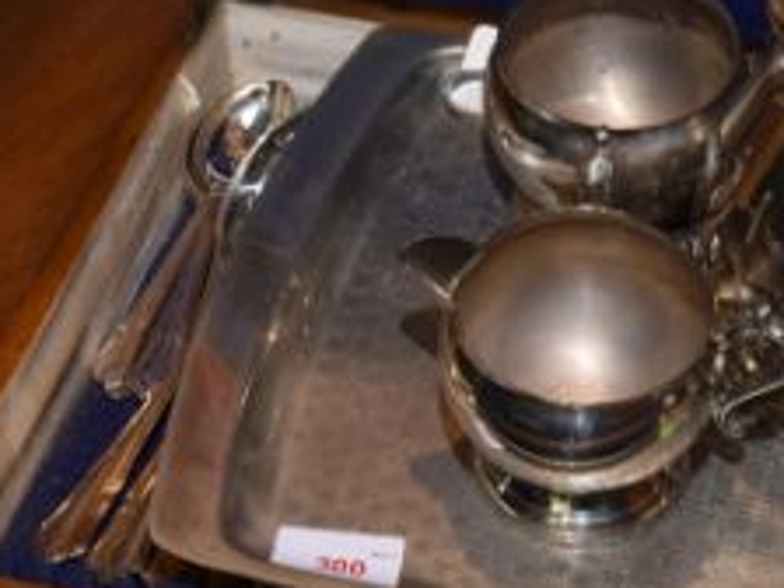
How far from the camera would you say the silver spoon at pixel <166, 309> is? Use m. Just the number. 1.27
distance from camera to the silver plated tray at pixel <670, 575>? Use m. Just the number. 1.17
